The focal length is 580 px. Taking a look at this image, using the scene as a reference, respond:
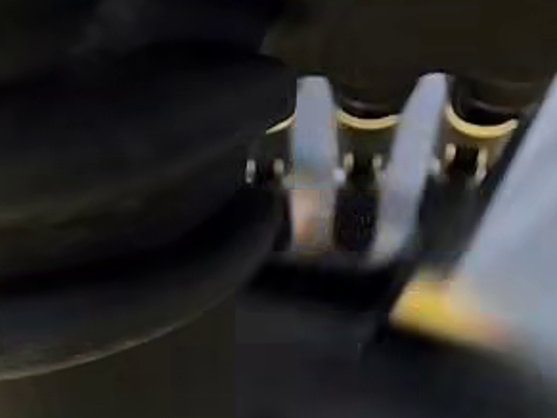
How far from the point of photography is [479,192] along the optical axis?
168 millimetres

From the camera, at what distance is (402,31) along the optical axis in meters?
0.088

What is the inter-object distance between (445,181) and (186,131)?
124 millimetres

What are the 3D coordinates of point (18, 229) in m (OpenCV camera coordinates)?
(-0.024, 0.002, 0.053)

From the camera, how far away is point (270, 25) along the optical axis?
0.071 m

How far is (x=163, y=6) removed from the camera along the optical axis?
0.192 ft

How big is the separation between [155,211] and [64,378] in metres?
0.020

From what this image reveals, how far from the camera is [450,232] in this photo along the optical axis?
183mm

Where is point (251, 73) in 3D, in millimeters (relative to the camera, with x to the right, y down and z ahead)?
(-3, -14, 65)

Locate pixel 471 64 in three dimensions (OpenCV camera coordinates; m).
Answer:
(0.030, -0.022, 0.094)

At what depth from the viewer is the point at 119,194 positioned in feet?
0.183

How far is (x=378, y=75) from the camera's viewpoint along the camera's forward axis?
99 mm

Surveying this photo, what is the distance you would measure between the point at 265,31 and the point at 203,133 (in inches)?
0.63

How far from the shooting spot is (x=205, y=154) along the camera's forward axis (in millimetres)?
61

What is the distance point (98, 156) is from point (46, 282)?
13 millimetres

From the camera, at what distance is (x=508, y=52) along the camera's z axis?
0.091m
